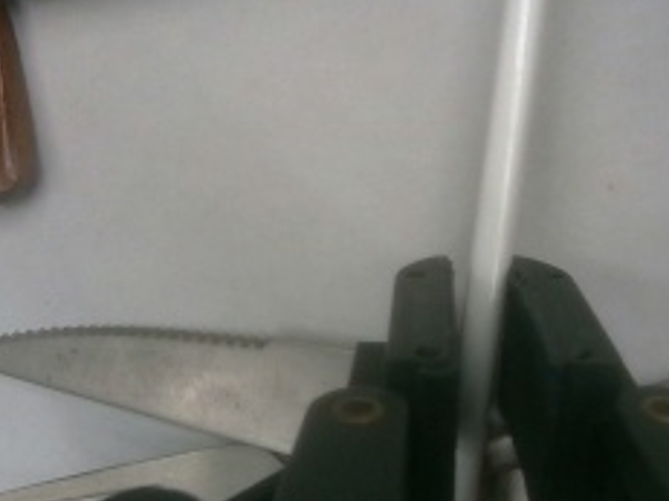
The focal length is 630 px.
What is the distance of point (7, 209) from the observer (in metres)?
0.146

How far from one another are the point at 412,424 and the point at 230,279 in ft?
0.213

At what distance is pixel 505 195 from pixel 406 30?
0.038m

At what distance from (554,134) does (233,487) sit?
8.3cm

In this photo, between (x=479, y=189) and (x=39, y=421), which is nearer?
(x=479, y=189)

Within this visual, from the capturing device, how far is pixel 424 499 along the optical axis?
0.238 feet

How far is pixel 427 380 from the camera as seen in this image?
0.069 metres

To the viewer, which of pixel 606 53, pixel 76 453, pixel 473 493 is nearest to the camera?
pixel 473 493

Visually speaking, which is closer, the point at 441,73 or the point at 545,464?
the point at 545,464

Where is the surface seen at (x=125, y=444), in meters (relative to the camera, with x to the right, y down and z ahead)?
(-0.040, 0.038, 0.127)

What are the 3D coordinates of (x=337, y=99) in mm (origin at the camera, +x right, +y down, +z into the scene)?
(1, -29, 125)

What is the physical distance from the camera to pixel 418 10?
12.1 centimetres

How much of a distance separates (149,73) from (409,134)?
58 millimetres

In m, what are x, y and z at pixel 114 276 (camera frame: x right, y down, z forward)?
(-0.044, 0.005, 0.135)

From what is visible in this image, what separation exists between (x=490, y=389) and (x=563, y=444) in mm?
21

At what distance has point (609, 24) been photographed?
0.109 metres

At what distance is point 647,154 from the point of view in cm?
10.4

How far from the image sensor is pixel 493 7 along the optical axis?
0.117m

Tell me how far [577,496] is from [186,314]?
84 millimetres

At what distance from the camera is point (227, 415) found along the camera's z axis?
0.393ft

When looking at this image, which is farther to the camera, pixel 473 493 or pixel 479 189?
pixel 479 189

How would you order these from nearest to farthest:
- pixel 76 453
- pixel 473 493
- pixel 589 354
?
pixel 589 354 → pixel 473 493 → pixel 76 453

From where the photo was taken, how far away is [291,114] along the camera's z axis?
5.01 inches
